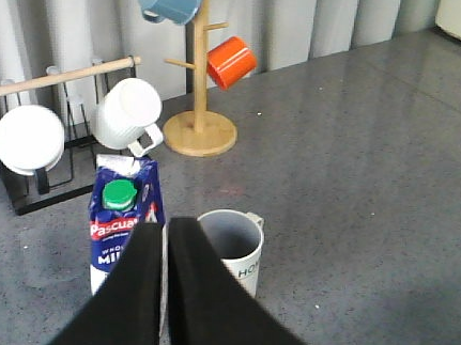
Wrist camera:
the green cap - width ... 3.2 cm.
